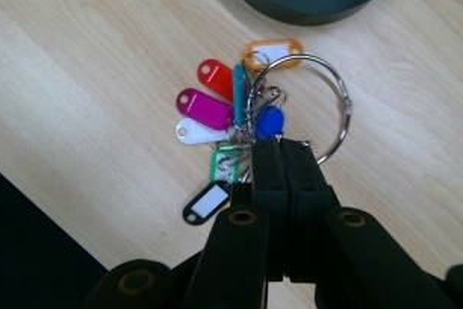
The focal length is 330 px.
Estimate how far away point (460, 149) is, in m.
0.282
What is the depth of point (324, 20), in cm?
25.0
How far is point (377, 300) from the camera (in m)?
0.050
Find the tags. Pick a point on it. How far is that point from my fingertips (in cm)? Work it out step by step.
Where the fingertips would meet: at (276, 173), depth ≈ 11.2 cm
Tags: at (206, 109), depth ≈ 25.8 cm
Ahead = object depth - fingertip depth = 25.8 - 11.2 = 14.6 cm
Right of the fingertips ≈ -4.3 cm
Down from the fingertips ≈ -4.1 cm
Straight-line distance = √(ahead² + right² + down²) = √(14.6² + (-4.3)² + (-4.1)²) = 15.8 cm
